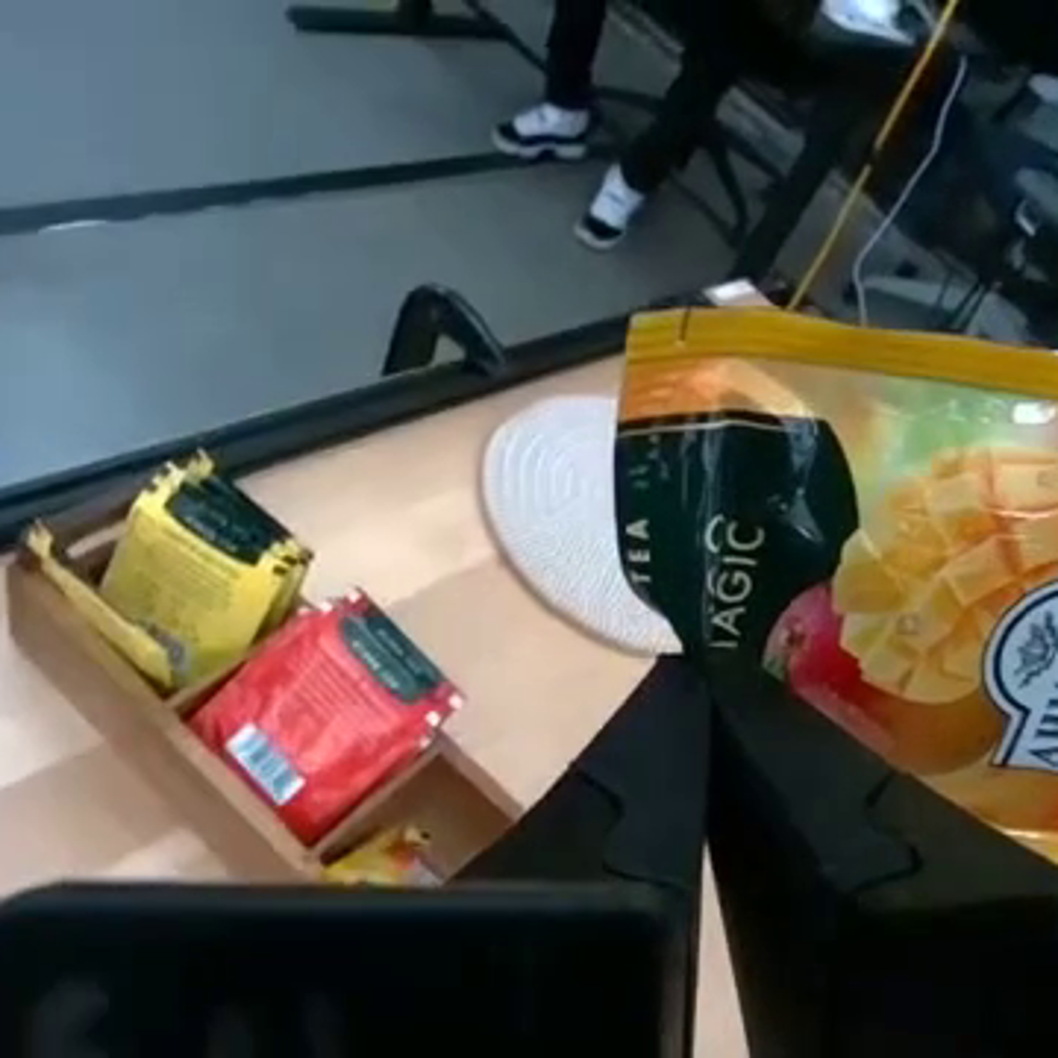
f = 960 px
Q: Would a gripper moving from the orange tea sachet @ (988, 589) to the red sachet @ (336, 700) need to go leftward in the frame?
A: yes
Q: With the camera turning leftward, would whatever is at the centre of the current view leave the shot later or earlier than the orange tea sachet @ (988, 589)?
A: later
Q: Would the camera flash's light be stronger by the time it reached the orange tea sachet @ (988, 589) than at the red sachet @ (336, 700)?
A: yes
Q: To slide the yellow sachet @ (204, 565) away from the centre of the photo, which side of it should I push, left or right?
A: right
